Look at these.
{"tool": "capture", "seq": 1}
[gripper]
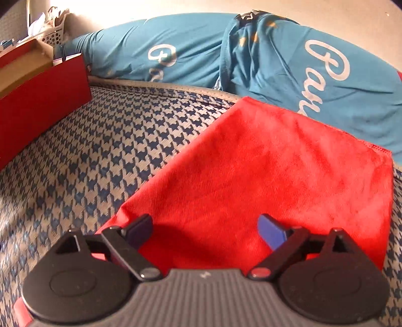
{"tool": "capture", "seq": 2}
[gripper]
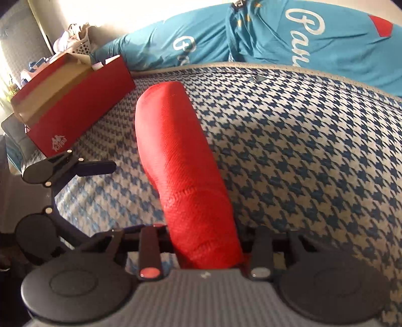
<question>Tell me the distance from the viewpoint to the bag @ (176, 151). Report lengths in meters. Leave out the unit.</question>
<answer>0.117</answer>
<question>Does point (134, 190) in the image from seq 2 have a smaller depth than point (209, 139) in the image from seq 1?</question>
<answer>No</answer>
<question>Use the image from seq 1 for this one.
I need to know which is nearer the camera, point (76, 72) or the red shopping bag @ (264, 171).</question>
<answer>red shopping bag @ (264, 171)</answer>
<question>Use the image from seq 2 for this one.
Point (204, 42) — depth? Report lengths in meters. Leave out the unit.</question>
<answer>0.394</answer>
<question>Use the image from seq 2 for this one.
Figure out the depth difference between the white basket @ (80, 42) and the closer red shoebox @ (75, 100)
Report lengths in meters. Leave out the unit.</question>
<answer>0.258</answer>
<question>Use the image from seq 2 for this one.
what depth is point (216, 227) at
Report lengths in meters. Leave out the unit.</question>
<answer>0.088</answer>
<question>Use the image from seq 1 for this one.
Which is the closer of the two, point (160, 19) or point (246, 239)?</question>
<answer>point (246, 239)</answer>
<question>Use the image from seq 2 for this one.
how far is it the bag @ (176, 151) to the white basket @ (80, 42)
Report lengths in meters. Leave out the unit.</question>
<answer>1.039</answer>
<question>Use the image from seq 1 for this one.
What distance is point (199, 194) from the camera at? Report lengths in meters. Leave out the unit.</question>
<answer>0.145</answer>
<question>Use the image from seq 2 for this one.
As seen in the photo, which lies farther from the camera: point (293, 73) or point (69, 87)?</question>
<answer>point (69, 87)</answer>
